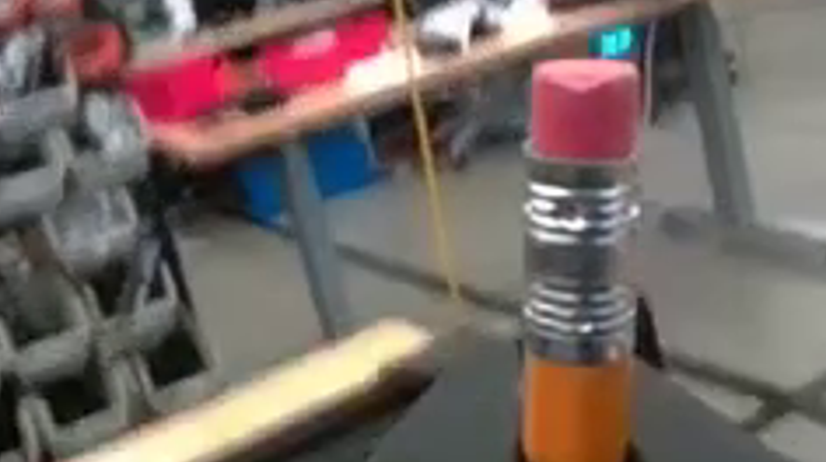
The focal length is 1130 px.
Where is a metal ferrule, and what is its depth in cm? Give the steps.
Position in the image: (579, 208)
Endpoints: (577, 362), (583, 166)
Apparent size = sqrt((583 - 577)^2 + (362 - 166)^2) = 196 px
Physical size ≈ 1.4 cm
Distance from the camera = focal length * physical size / apparent size = 1130 * 1.4 / 196 = 8.1 cm
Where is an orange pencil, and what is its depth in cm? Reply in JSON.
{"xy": [579, 309], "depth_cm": 7.7}
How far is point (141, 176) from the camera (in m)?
2.062
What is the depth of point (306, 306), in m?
3.162
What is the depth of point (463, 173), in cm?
424.0
